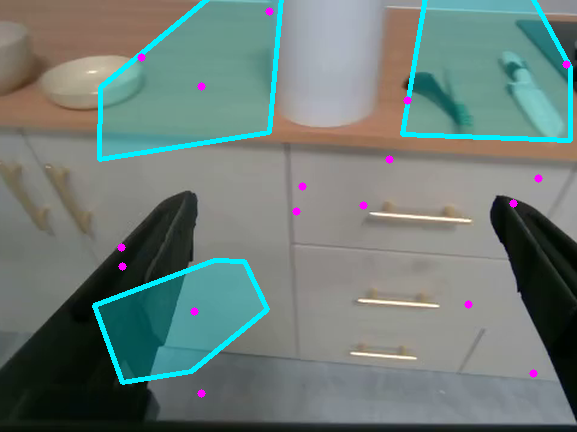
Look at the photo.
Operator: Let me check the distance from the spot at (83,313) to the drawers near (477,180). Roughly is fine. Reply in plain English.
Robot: From the spot at (83,313) to the drawers near (477,180) it is 57 centimeters.
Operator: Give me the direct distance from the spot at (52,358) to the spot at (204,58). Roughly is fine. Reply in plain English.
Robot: The distance from the spot at (52,358) to the spot at (204,58) is 72 centimeters.
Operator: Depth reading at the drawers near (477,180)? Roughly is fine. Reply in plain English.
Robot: From the viewpoint of this photo, the drawers near (477,180) is 55 centimeters away.
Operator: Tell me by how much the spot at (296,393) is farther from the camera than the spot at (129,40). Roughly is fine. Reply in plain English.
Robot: How much farther the spot at (296,393) is than the spot at (129,40) from the camera: 25 centimeters.
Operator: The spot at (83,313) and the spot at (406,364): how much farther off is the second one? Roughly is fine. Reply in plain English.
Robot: Taking the spot at (83,313) as the reference, the spot at (406,364) is farther away by 92 centimeters.
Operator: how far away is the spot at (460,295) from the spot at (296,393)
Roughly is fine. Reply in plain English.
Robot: A straight line from the spot at (296,393) to the spot at (460,295) would be 52 centimeters long.
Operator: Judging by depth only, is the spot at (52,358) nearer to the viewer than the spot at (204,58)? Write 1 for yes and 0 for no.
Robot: 1
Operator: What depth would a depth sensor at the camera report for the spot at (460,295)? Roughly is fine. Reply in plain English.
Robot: From the viewpoint of this photo, the spot at (460,295) is 76 centimeters away.
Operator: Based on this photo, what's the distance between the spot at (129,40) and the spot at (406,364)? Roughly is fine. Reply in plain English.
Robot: The spot at (129,40) and the spot at (406,364) sit about 97 centimeters from each other.
